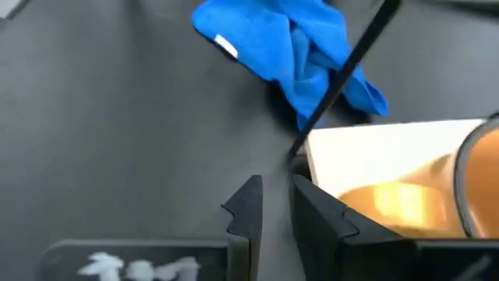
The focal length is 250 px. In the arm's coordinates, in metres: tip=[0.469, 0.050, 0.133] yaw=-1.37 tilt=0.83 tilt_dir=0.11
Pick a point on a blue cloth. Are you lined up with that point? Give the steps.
Blue cloth: pixel (284, 33)
Spot straight below the gripper: (247, 226)
Gap right in the picture ≈ 0.038 m
Gap up in the picture ≈ 0.210 m
Picture right, in the arm's axes = (cos(yaw), sin(yaw)) = (cos(-1.37), sin(-1.37)) = (0.199, -0.980)
Picture up, in the arm's axes = (-sin(yaw), cos(yaw)) = (0.980, 0.199)
Move = gap right × picture right + gap up × picture up = 0.038 × (0.199, -0.980) + 0.210 × (0.980, 0.199) = (0.213, 0.005) m
New position = tip + move = (0.469, 0.050) + (0.213, 0.005) = (0.682, 0.055) m
Distance to move = √(0.213² + 0.005²) = 0.213 m
Lined up (within 0.02 m)? 0.213 ≥ 0.02, so no
